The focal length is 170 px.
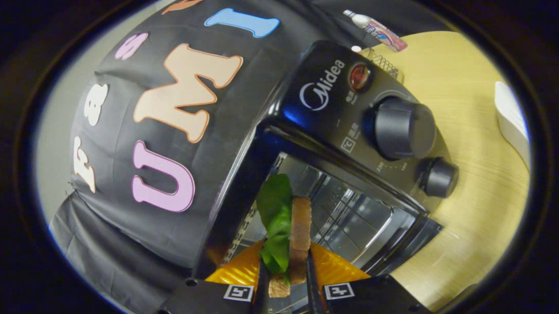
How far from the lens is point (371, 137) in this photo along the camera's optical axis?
73 mm

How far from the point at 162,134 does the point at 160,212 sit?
366mm

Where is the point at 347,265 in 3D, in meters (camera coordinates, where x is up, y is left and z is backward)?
(-0.074, -0.041, -0.075)

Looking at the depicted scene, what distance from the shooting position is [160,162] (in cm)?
49.8

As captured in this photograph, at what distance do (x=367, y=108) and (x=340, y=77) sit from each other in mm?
21

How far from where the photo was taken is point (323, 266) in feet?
0.255

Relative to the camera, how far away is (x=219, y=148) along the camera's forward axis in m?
0.541

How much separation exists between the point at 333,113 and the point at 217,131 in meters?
0.517

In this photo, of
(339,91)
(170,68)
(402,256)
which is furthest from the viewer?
(170,68)

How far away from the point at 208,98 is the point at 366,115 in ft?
1.775

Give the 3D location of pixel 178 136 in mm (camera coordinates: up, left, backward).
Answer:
(88, 340, -496)

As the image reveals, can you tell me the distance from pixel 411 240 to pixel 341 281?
0.331 feet

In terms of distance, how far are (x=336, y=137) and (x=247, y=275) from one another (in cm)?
9.7

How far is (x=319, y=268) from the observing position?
0.077 meters

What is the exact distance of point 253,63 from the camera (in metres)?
0.495

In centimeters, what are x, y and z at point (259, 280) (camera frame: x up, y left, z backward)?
(-7.5, 1.2, -6.6)

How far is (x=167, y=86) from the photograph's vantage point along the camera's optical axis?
1.432ft

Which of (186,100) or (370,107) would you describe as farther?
(186,100)

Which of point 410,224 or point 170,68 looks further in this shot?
point 170,68

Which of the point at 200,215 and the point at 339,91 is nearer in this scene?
the point at 339,91

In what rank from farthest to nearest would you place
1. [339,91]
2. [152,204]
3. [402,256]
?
[152,204] > [402,256] > [339,91]

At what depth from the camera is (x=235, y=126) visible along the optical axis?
1.760ft

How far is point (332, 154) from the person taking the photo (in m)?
0.073
